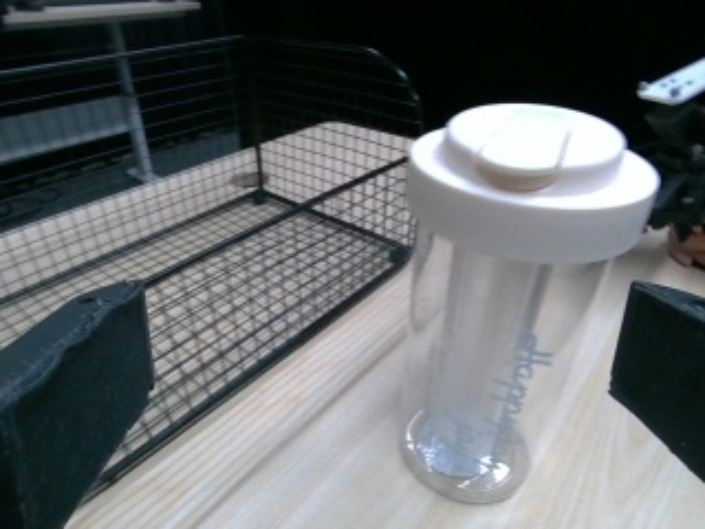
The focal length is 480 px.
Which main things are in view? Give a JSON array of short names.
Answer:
["clear bottle with a white lid", "black wire basket", "wooden tabletop", "black gripper fingers"]
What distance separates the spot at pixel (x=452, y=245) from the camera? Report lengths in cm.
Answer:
16.3 cm
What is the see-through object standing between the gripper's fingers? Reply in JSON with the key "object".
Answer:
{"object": "bottle"}
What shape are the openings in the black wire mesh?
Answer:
Rectangular, in a grid
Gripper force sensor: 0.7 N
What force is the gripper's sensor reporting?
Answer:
The gripper's force sensor reports 0.7 N.
